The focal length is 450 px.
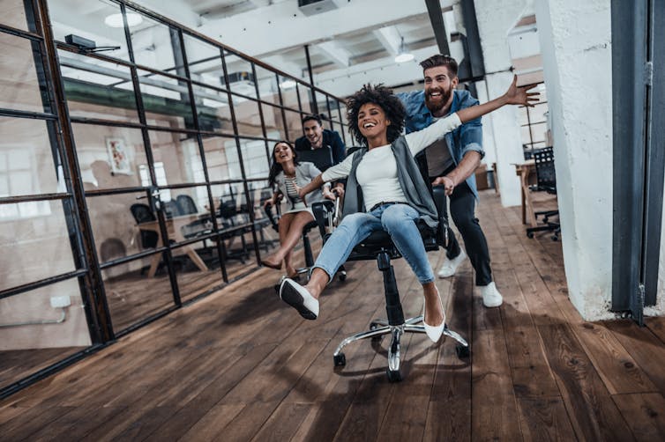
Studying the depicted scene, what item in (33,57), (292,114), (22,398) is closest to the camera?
(22,398)

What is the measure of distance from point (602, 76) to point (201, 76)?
760 cm

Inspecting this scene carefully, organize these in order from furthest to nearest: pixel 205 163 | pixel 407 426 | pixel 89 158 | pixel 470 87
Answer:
pixel 470 87
pixel 89 158
pixel 205 163
pixel 407 426

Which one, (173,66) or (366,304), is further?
(173,66)

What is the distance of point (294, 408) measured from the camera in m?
1.59

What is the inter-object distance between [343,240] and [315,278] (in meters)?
0.18

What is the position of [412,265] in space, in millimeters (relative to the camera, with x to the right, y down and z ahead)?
(312, 174, 1756)

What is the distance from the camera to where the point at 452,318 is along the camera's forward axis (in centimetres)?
229

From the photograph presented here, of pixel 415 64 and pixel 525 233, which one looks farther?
pixel 415 64

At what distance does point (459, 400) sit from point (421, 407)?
0.13 metres

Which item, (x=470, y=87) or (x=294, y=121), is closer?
(x=294, y=121)

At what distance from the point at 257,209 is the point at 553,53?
14.9 feet

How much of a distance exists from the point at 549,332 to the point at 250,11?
583 centimetres

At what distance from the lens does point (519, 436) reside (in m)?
1.23

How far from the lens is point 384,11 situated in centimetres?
574

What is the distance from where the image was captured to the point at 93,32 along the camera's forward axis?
5.48 metres

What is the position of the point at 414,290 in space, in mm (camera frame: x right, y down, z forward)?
(541, 454, 2947)

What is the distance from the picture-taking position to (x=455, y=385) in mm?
1582

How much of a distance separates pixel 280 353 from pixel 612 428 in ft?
4.56

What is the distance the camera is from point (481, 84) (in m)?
8.29

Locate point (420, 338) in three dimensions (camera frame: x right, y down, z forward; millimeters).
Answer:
(409, 549, 2098)

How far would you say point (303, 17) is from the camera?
5895 millimetres

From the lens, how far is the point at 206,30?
239 inches
